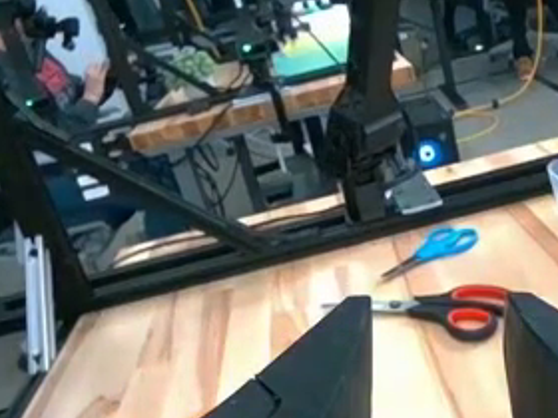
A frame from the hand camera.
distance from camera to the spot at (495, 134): 333.8cm
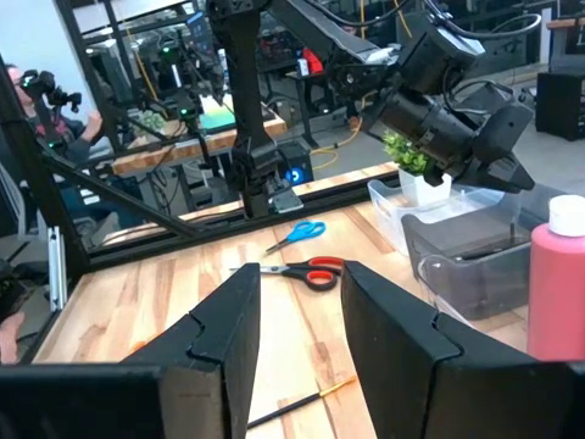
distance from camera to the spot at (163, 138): 191.1cm
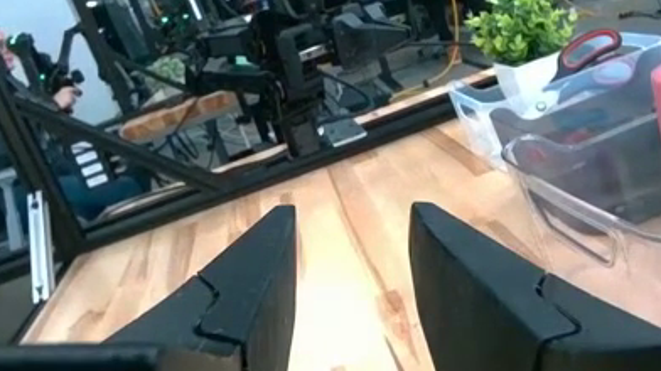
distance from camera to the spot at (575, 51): 62.4cm
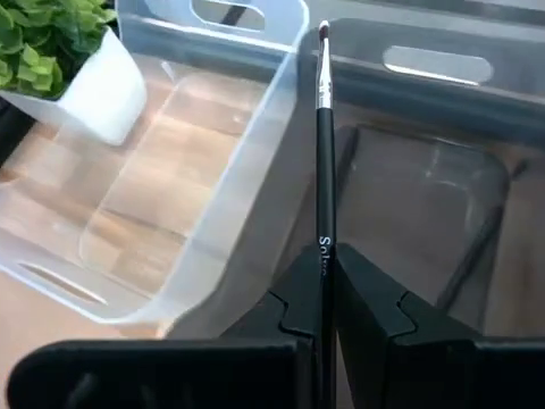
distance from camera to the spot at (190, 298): 16.8cm
